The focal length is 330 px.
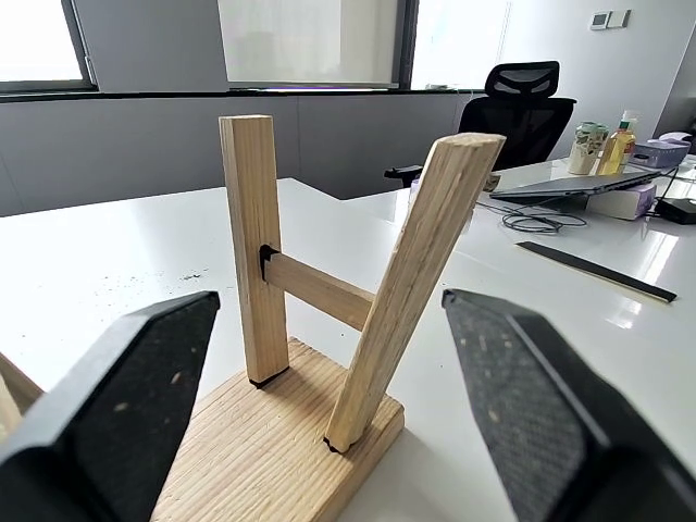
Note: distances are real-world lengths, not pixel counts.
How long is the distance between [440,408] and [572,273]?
1.187 feet

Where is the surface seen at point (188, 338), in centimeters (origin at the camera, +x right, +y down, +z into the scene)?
(-3.9, 1.5, 8.5)

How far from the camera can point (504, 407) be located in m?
0.071

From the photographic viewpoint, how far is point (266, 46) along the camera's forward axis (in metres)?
1.451

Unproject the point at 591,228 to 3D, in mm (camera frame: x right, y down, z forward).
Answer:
(500, -101, 658)

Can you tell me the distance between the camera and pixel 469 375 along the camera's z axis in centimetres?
8.7

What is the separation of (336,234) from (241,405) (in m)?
0.429

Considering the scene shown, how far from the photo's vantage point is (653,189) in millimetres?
706

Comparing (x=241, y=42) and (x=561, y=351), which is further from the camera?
(x=241, y=42)

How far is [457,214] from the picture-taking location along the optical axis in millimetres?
130

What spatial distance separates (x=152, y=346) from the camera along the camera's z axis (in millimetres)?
71

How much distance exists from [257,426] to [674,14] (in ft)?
7.571

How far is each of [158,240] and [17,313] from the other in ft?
0.750

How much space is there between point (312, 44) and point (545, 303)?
1.636 metres

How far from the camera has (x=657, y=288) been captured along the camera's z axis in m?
0.462

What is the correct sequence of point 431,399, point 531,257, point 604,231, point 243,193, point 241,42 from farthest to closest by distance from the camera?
point 241,42 → point 604,231 → point 531,257 → point 431,399 → point 243,193

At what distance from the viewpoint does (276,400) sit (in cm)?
24.9

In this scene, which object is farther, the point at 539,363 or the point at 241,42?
the point at 241,42

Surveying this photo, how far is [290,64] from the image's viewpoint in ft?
5.036

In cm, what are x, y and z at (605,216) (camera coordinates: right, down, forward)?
(57.1, -13.5, 70.9)

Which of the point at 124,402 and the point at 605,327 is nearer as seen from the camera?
the point at 124,402

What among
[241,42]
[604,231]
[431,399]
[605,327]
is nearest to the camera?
[431,399]

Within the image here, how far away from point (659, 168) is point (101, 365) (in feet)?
5.241
